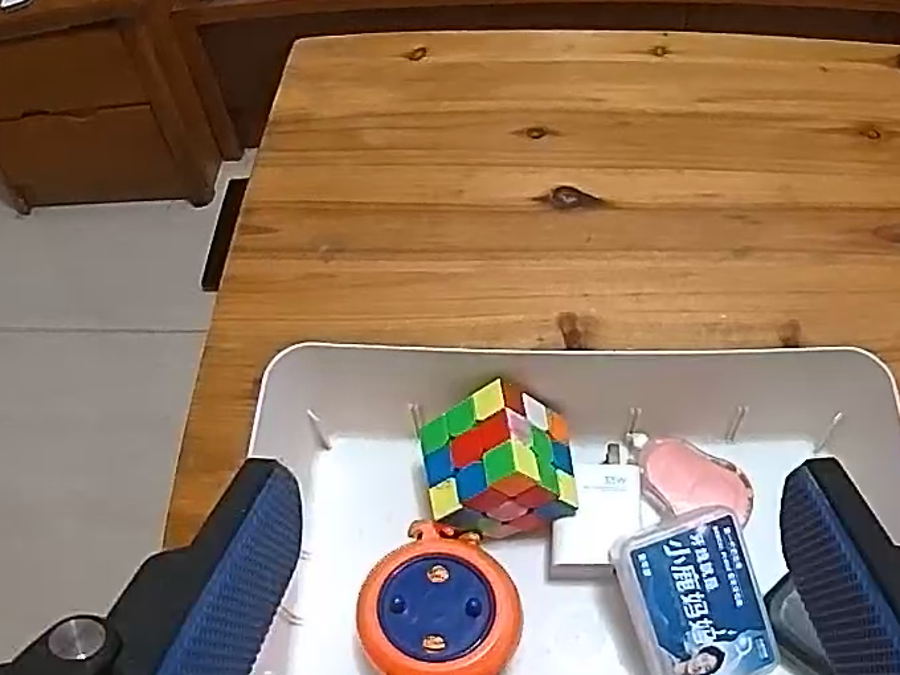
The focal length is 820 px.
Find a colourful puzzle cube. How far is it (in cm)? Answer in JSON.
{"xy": [498, 453], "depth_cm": 36.6}
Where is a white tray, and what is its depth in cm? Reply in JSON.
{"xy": [335, 405], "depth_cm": 42.1}
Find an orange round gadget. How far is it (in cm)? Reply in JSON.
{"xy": [438, 614], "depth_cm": 33.8}
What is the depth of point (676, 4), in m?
1.277
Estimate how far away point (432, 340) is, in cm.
48.8
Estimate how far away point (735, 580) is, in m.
0.348
